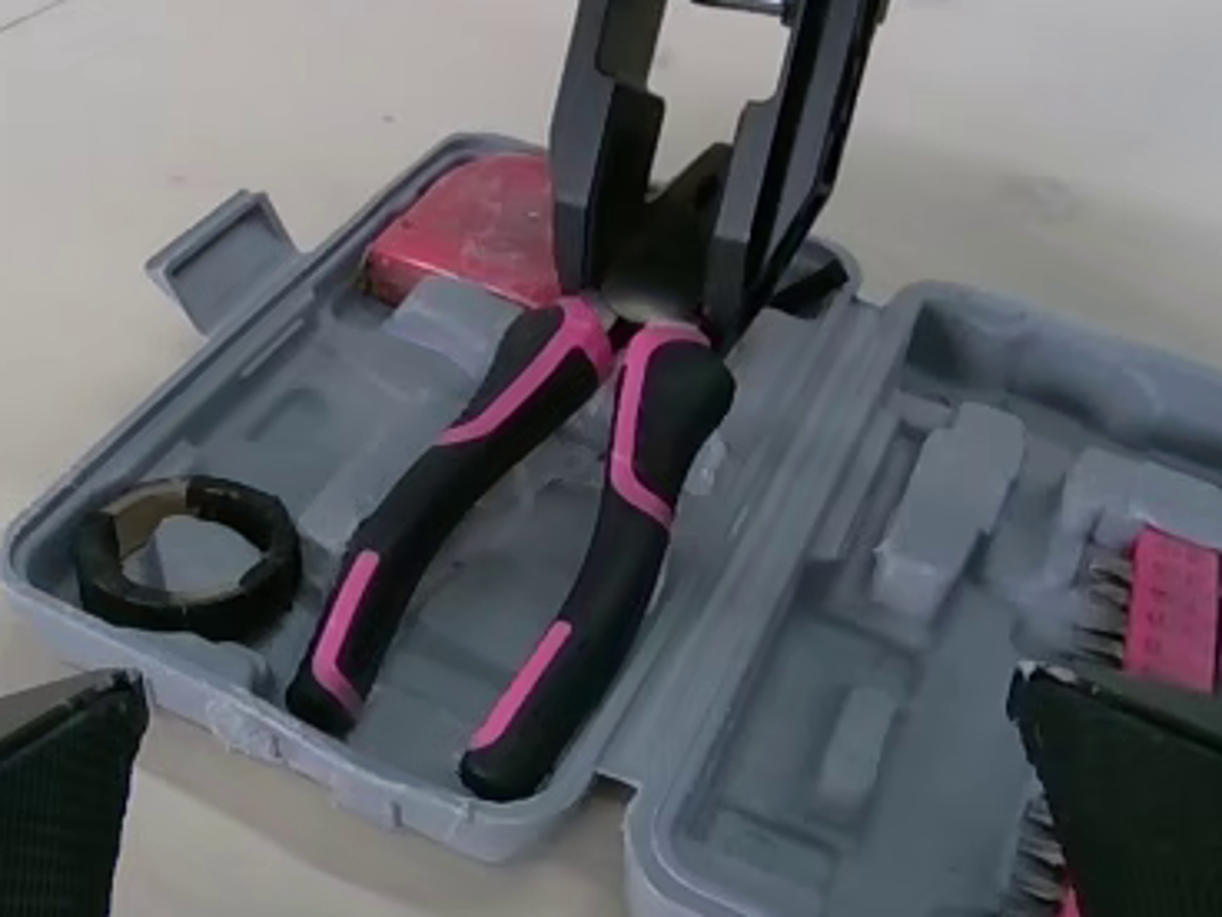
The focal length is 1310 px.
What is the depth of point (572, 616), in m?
0.238
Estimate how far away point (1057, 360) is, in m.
0.315
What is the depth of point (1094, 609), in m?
0.266
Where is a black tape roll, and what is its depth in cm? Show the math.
Position in the image: (237, 609)
Opposite edges: (76, 539), (300, 571)
Size in the image = √((300 - 76)² + (571 - 539)²) = 226 px
Physical size ≈ 4.4 cm
Depth = focal length · physical size / size in the image = 1310 · 4.4 / 226 = 25.5 cm
